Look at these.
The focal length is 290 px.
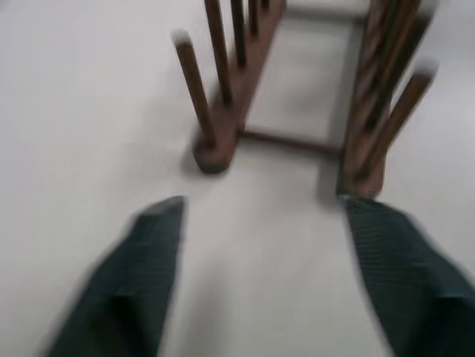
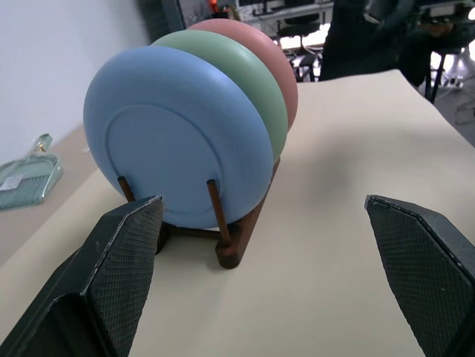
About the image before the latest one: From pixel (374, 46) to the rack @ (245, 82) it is 10.4 centimeters.
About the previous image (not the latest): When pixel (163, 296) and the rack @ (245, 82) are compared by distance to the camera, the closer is pixel (163, 296).
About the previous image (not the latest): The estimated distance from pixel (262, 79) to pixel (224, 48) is 7.6 centimeters.
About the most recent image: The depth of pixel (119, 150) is 26.0 centimeters.
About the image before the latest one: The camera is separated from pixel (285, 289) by 14.7 centimeters.
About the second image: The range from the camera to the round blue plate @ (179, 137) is 23.0 centimeters.
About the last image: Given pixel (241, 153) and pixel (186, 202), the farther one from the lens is pixel (186, 202).
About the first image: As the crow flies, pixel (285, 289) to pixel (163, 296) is 8.7 centimeters.
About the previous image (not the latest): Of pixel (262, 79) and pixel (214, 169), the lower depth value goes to pixel (214, 169).
